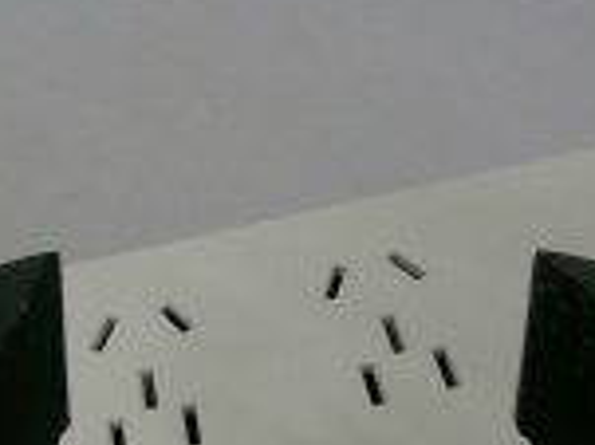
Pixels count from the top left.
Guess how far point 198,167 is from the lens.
About 22.0 cm from the camera.

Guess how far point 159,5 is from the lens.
About 27.3 cm from the camera.

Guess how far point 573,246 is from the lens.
About 16.1 cm from the camera.

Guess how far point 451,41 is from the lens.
About 24.7 cm from the camera.

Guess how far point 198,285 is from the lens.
About 16.0 cm from the camera.

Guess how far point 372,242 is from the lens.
About 16.5 cm from the camera.

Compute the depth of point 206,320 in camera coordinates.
It's roughly 15.5 cm from the lens.

